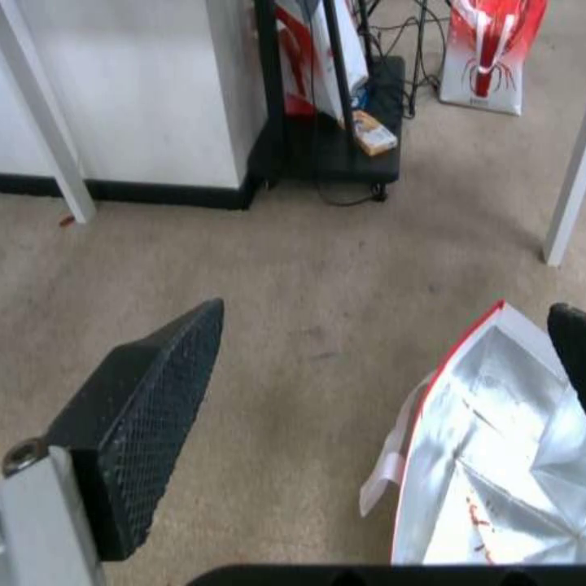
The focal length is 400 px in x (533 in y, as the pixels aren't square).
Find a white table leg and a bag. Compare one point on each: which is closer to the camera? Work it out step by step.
White table leg: at (570, 206), depth ≈ 85.9 cm
Bag: at (491, 31), depth ≈ 128.7 cm
Comparison: 85.9 < 128.7
Closer to the camera: white table leg
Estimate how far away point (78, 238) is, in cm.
102.3
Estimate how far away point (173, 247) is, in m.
0.998
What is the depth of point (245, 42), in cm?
103.8
